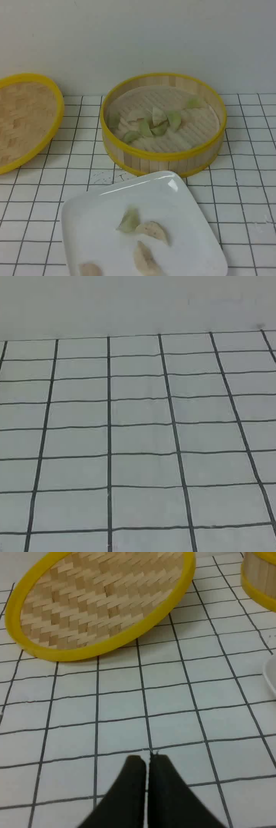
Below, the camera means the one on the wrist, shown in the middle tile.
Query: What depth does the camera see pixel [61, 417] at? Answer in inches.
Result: Around 19.2in.
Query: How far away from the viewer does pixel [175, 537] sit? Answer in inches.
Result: Around 14.6in.
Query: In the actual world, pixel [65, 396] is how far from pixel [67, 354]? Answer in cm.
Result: Around 7.7cm.
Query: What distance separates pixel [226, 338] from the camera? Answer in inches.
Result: Around 23.9in.
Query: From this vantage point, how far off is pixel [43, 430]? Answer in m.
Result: Around 0.474m.
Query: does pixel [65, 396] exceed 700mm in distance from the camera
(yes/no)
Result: No.
